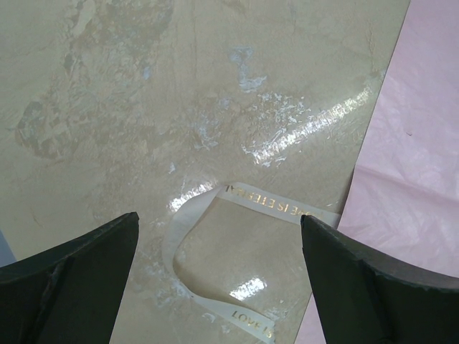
**Check whether the paper located at (400, 211) sits less than 0.3 meters away from the jaw tips.**
Yes

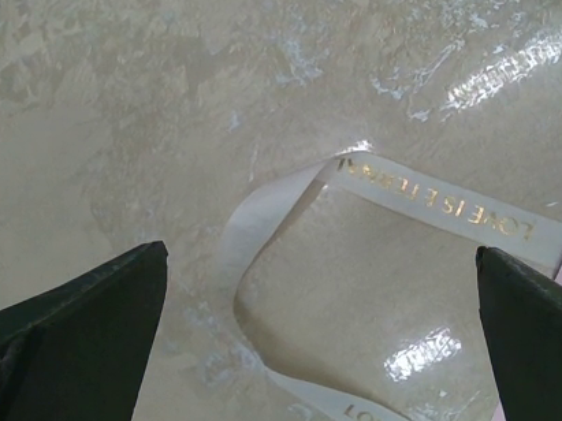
**Check whether the cream ribbon sits less than 0.3 meters away from the jaw tips.**
Yes

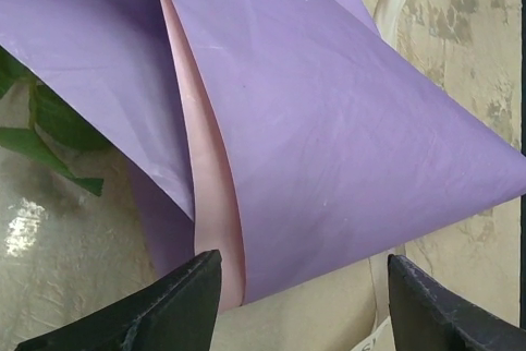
**Check whether the lilac paper cone located at (355, 157) sits less than 0.12 meters away from the jaw tips.**
Yes

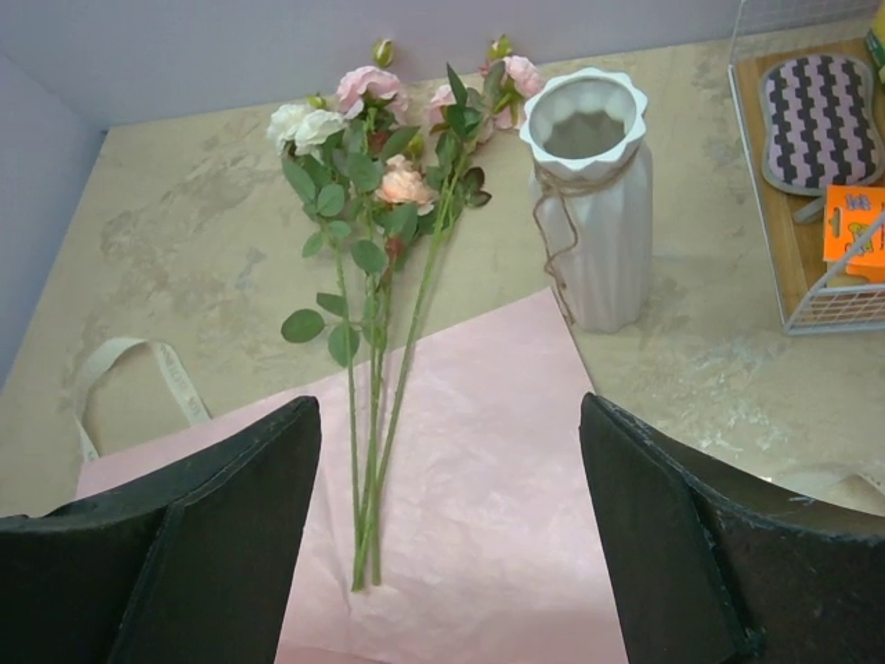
**Check whether the paper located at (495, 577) sits less than 0.2 meters away from the jaw tips.**
No

